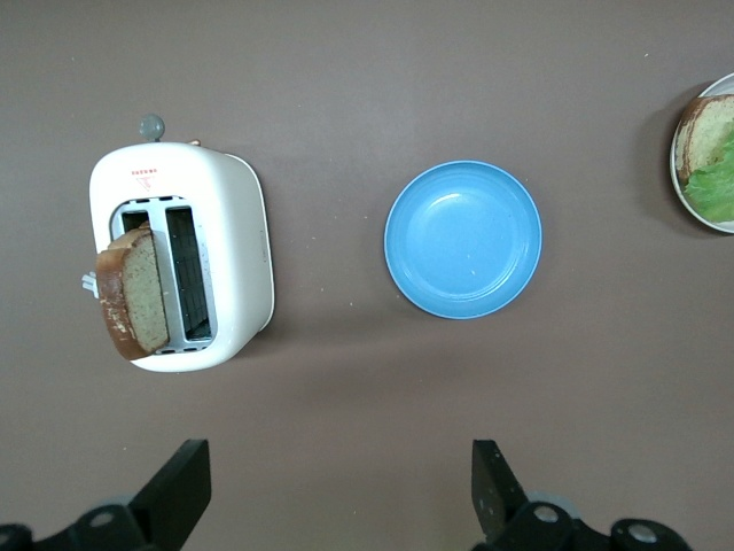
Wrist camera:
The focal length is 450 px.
Question: To slide the toaster seen at (197,194) toward the centre of the photo, which side of it should you push on, right or left?
Answer: Left.

Question: If the robot shifts sideways to the camera's right, does it go toward or away from the tan bread slice seen at (129,281)?
Answer: Away from.

